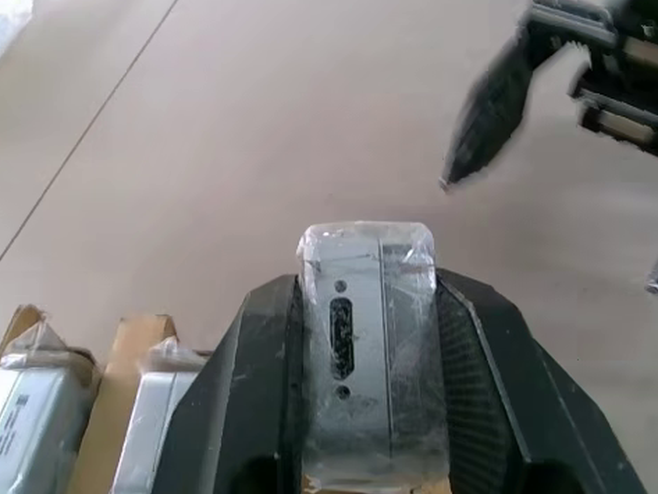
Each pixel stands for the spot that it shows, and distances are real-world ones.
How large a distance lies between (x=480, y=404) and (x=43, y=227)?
0.25 metres

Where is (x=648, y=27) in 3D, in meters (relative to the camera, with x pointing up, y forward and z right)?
(0.072, 0.181, 0.104)

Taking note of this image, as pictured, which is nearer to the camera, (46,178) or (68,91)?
(46,178)

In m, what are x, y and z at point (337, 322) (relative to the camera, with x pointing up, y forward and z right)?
(-0.011, 0.083, 0.001)

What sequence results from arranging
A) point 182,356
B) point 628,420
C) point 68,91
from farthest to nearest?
point 68,91
point 628,420
point 182,356

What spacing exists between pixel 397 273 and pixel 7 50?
0.39m

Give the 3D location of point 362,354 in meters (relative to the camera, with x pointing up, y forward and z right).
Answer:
(-0.016, 0.081, 0.005)

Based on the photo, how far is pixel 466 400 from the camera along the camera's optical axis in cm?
7.3

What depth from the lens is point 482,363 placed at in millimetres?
69

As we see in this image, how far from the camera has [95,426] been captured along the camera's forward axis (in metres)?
0.16

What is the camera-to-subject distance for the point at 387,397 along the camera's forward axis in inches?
3.15

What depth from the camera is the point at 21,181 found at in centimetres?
28.3

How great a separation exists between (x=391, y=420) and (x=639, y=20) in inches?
6.71

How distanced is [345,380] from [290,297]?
0.051ft

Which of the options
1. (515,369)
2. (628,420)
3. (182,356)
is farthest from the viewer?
(628,420)

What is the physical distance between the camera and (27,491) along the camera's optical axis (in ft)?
0.44

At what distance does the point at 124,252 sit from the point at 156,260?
0.055ft

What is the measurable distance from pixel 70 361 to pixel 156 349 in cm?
2.8

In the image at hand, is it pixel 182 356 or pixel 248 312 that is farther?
pixel 182 356

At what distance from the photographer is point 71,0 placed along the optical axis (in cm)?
42.0

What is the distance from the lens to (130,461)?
0.14m

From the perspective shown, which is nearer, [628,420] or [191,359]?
[191,359]

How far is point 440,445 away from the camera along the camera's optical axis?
0.265 feet
